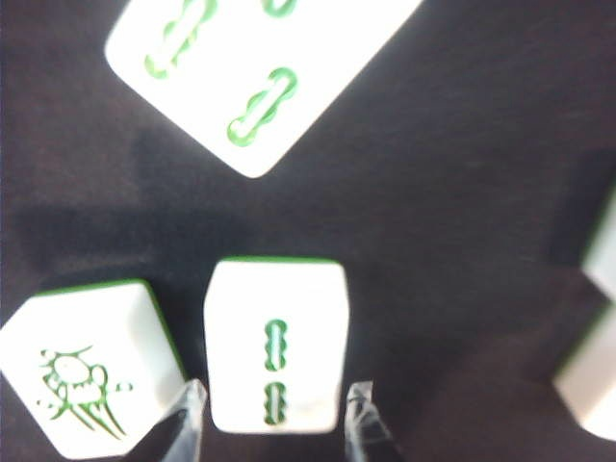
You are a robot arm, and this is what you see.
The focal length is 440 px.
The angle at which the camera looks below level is 60°.
